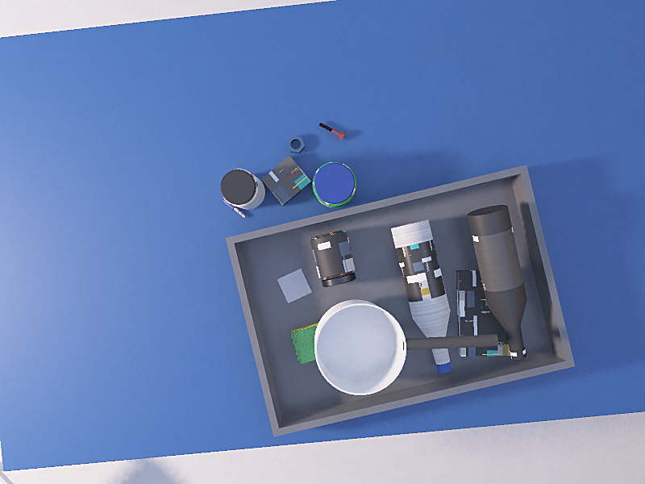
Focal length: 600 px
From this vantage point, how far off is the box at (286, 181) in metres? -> 1.22 m
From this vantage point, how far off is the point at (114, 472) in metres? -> 2.15 m
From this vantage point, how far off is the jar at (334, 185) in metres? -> 1.15 m
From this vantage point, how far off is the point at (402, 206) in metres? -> 1.24 m
